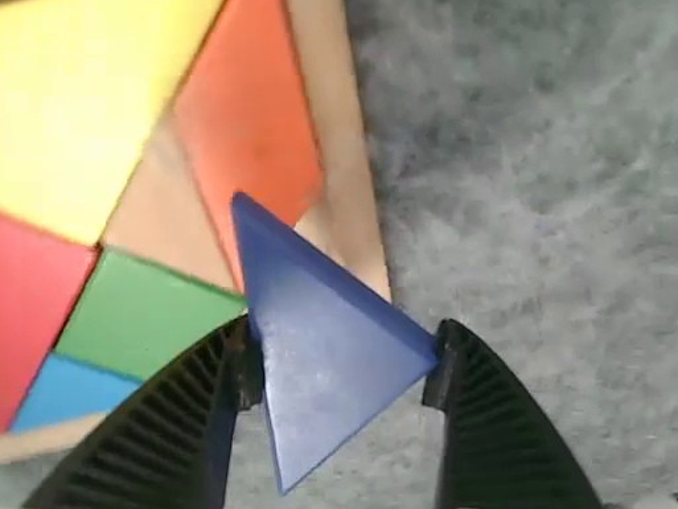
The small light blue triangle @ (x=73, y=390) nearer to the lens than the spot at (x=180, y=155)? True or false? False.
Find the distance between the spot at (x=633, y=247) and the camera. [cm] 16.1 cm.
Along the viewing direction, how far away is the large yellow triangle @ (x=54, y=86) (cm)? 11.2 cm.
